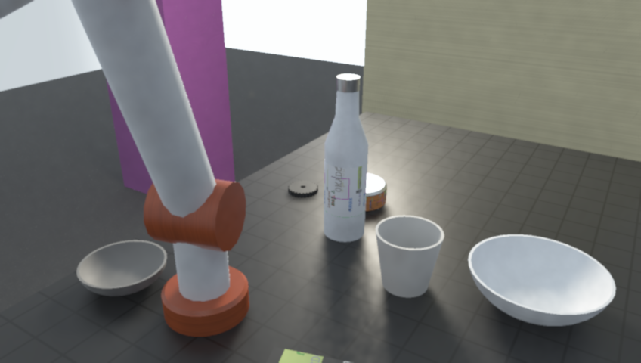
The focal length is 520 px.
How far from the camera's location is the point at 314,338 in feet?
1.841

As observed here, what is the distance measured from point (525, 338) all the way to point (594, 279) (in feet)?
0.405

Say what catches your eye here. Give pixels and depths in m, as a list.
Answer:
- cup (407, 263): 0.595 m
- bowl (122, 268): 0.672 m
- gear (303, 189): 0.875 m

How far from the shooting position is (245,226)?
77.9 centimetres

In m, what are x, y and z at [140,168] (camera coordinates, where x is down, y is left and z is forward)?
(-0.068, 0.925, 2.664)

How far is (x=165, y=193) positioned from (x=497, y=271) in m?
0.418

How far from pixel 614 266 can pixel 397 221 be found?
0.991ft

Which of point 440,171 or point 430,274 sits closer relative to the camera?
point 430,274

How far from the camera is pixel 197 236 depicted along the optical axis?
0.515m

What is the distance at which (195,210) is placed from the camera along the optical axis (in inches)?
19.99

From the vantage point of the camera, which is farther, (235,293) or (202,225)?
(235,293)

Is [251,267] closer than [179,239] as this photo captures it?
No

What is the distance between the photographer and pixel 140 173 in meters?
2.684

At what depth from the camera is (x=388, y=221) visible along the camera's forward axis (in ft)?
2.128

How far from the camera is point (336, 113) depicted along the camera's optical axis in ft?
2.246

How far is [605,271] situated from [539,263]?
81 millimetres

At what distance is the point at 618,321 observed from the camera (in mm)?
589

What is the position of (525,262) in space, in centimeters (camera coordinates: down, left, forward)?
(10.4, -26.4, 66.6)
